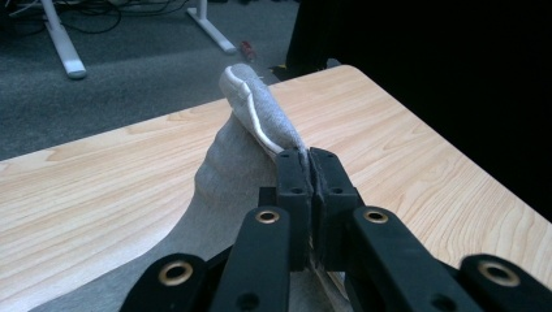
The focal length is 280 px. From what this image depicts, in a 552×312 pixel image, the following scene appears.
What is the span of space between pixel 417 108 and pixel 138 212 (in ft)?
3.180

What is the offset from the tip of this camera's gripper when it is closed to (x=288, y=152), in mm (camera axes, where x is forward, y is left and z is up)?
(-4, 5, 9)

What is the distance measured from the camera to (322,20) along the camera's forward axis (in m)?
1.199

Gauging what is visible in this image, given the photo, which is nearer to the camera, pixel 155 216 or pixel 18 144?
pixel 155 216

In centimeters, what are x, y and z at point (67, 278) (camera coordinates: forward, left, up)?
(21.1, 15.8, -9.3)

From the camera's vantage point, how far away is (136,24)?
156.3cm

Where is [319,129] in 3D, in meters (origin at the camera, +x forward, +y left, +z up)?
(0.385, -0.059, 0.037)

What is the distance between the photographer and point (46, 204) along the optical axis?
24.1 cm

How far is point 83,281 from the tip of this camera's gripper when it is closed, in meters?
0.204

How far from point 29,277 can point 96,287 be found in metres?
0.048

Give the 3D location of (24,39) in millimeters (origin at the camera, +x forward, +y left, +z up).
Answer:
(1279, 1148, 532)

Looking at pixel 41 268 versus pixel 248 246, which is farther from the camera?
pixel 41 268

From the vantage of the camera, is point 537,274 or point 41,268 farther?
point 537,274

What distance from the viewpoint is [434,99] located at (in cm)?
91.3

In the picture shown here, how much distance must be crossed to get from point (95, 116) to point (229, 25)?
105.0 centimetres

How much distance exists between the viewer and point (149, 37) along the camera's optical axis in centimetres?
151.3

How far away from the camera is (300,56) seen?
1.385 metres

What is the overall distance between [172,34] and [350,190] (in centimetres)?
175.4

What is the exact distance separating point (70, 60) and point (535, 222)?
5.150 feet

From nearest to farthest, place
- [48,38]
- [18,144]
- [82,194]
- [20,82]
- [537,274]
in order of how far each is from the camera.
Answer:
1. [82,194]
2. [537,274]
3. [18,144]
4. [20,82]
5. [48,38]

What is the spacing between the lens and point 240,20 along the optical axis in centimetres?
187.1

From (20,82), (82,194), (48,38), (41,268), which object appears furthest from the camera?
(48,38)

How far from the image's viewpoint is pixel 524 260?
322 mm

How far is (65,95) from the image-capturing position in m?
1.131

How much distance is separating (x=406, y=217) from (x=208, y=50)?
1.496 m

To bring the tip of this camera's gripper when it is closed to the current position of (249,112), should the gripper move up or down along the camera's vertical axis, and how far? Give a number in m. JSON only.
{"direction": "up", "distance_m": 0.028}

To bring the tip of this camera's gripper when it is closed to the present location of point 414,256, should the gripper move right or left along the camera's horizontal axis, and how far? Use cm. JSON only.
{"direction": "right", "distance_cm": 1.9}
